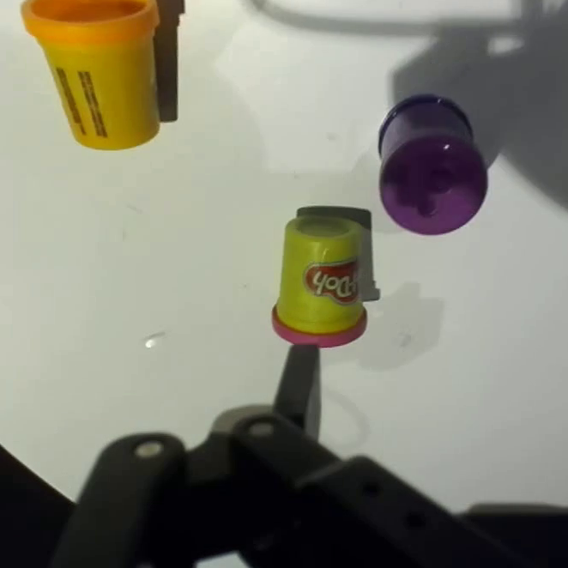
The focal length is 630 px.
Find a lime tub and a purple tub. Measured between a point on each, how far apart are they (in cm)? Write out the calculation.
Lime tub: at (320, 281), depth ≈ 29.3 cm
Purple tub: at (432, 170), depth ≈ 25.3 cm
Offset across the image ≈ 6.6 cm
Depth offset = 29.3 − 25.3 = 4.0 cm
Distance = √(offset across the image² + depth offset²) = √(6.6² + 4.0²) = 7.7 cm
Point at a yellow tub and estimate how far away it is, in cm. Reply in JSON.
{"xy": [103, 82], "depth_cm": 24.8}
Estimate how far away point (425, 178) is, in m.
0.255
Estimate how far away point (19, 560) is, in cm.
173.1
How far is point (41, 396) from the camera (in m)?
0.404
